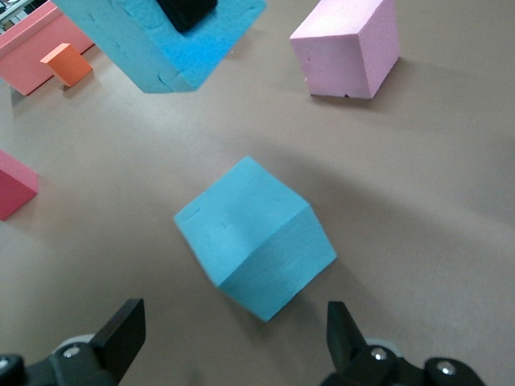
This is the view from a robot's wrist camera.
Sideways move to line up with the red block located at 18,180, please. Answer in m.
Left 0.309 m.
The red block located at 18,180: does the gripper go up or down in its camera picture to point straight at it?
Up.
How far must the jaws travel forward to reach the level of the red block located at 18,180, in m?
0.260 m.
